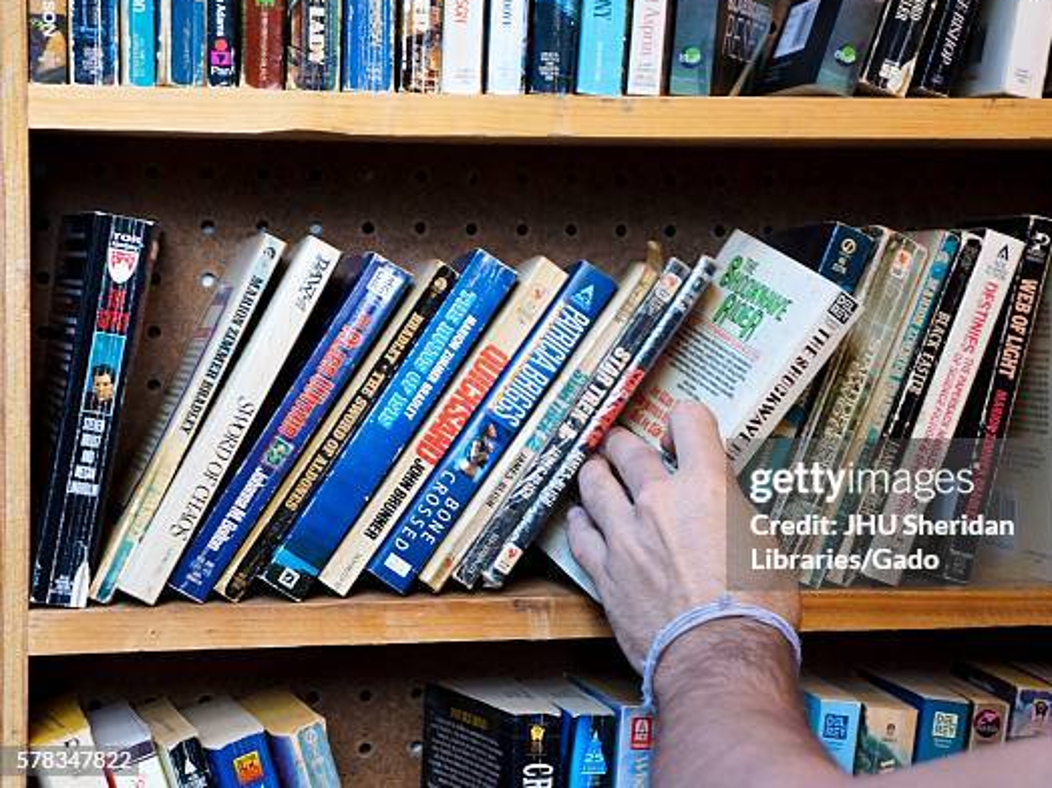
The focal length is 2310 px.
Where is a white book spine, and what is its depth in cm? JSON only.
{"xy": [230, 419], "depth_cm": 100.0}
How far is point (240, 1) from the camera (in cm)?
99.6
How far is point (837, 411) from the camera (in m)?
1.047
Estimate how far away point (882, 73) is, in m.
1.036
